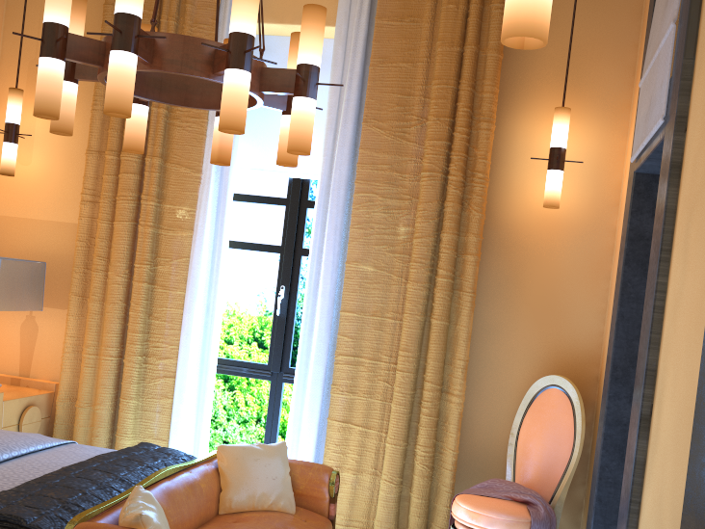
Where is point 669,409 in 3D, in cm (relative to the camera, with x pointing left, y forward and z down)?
(-95, 255, 43)

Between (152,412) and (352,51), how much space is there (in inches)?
95.0

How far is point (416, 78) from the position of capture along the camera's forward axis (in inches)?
190

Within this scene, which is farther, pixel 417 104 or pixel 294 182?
pixel 294 182

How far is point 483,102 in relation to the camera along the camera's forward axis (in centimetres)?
472

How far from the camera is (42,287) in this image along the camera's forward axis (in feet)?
16.8

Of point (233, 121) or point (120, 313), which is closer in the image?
point (233, 121)

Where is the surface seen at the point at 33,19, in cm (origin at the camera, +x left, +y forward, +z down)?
(203, 548, -156)

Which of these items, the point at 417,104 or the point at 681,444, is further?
the point at 417,104

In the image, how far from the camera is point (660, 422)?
2687 mm

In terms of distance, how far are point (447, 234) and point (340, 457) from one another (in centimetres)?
140

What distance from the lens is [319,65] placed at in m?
3.12

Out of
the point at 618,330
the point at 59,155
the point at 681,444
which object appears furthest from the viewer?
the point at 59,155

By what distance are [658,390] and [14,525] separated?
218cm

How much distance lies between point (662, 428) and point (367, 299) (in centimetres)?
238

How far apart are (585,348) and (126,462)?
99.6 inches

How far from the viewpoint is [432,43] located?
482 centimetres

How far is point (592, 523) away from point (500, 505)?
1.51ft

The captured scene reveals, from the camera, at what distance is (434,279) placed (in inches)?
188

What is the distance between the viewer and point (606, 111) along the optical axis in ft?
15.6

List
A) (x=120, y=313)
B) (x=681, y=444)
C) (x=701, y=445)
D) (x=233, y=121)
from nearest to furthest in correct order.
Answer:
(x=701, y=445), (x=681, y=444), (x=233, y=121), (x=120, y=313)

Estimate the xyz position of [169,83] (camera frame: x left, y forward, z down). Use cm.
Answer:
(74, 349, -73)

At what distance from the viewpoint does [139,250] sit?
5043 mm
